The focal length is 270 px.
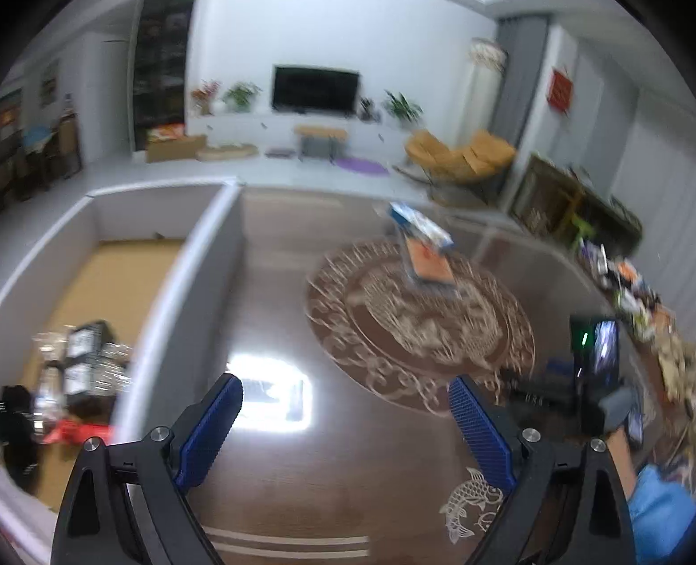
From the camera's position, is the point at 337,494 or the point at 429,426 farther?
the point at 429,426

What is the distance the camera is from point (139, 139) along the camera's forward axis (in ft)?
7.208

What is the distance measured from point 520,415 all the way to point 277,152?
2.849 m

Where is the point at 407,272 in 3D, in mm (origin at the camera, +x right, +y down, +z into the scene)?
(93, -16, 424)

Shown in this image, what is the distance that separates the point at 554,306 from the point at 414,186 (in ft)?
6.748

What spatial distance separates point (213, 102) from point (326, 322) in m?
3.100

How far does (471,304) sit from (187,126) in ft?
10.584

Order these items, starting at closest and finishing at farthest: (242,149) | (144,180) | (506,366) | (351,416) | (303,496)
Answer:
(303,496) → (351,416) → (506,366) → (144,180) → (242,149)

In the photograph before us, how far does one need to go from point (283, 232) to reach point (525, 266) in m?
0.529

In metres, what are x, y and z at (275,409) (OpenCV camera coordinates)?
(-0.067, 0.118, 0.229)

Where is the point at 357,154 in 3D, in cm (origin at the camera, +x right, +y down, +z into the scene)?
(10.9, -134.7, 266.4)

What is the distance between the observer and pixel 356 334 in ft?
1.034

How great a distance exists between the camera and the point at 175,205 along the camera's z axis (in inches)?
13.79

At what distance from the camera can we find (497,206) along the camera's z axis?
7.868 feet

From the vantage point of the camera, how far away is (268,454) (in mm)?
195

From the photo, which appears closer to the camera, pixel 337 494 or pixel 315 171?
pixel 337 494

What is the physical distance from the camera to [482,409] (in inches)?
3.18

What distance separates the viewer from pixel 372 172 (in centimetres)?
238.6

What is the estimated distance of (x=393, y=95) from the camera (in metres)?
2.379

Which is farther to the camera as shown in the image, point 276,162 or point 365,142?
point 365,142

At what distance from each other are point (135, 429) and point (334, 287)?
0.970 feet

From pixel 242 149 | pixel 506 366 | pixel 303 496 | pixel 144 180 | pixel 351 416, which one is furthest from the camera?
pixel 242 149

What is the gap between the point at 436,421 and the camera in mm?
244
